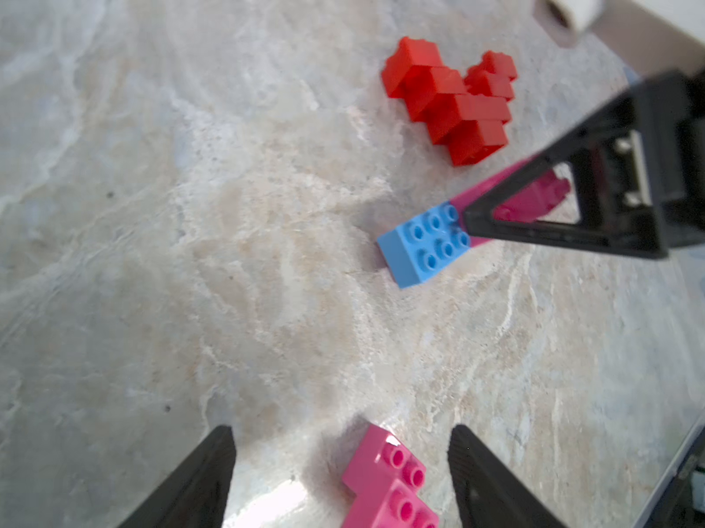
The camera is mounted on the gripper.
Is pixel <383, 298> more than 300 millimetres from where the picture was taken? Answer yes or no. no
Would pixel <146, 317> be more than 79 millimetres from the camera in this shot? Answer yes or no. yes
What's the camera depth reading for pixel <73, 152>, in mm? 132
Say how much deeper pixel <439, 229> sits than pixel <173, 220>. (in mm) 22
